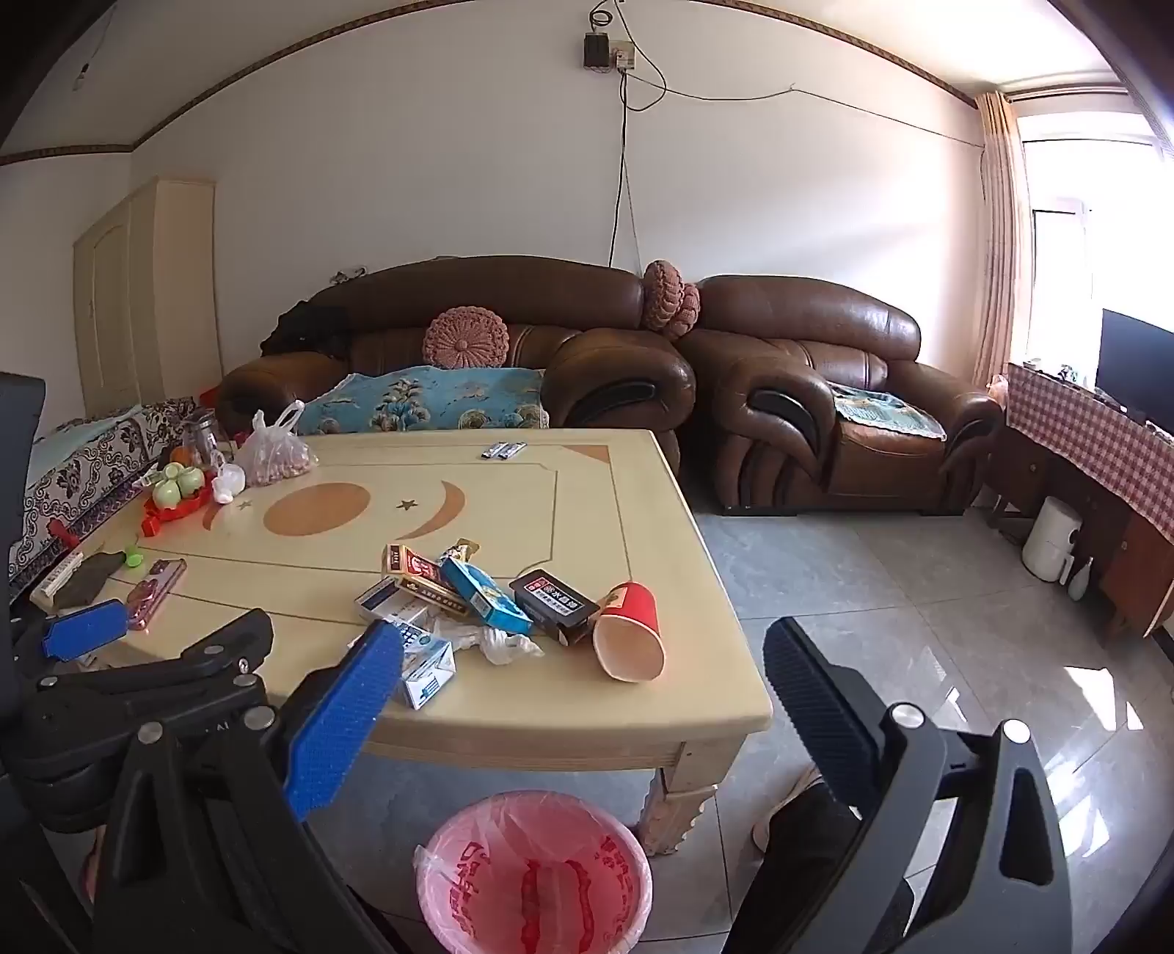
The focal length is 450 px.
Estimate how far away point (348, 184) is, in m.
1.744
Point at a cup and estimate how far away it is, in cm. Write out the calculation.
Location: (629, 650)
Endpoints: (593, 639), (658, 627)
Apparent size = sqrt((658 - 593)**2 + (639 - 627)**2) = 66 px
True size ~ 5.9 cm
Distance from the camera = focal length * true size / apparent size = 450 * 5.9 / 66 = 40.2 cm
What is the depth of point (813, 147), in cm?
163.5
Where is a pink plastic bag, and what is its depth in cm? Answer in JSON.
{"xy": [523, 872], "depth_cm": 52.0}
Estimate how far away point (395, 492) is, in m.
0.751
